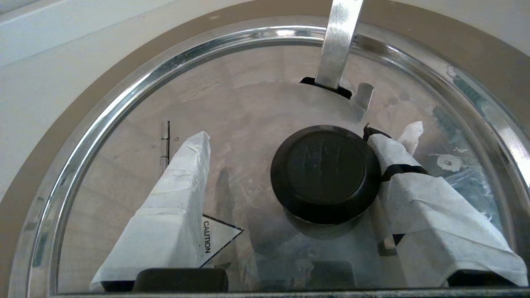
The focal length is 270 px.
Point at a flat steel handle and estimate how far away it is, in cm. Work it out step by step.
Position in the image: (337, 46)
Opposite edges: (323, 39), (350, 46)
Span in the image = √((350 − 323)² + (46 − 39)²) = 28 px
Real span ≈ 1.4 cm
Distance = focal length × real span / span in the image = 270 × 1.4 / 28 = 13.5 cm
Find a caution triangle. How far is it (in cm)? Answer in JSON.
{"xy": [219, 237], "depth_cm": 12.3}
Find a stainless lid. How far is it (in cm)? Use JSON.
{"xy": [256, 123], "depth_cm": 14.5}
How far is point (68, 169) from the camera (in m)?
0.15
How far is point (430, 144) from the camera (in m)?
0.13
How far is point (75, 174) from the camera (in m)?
0.15
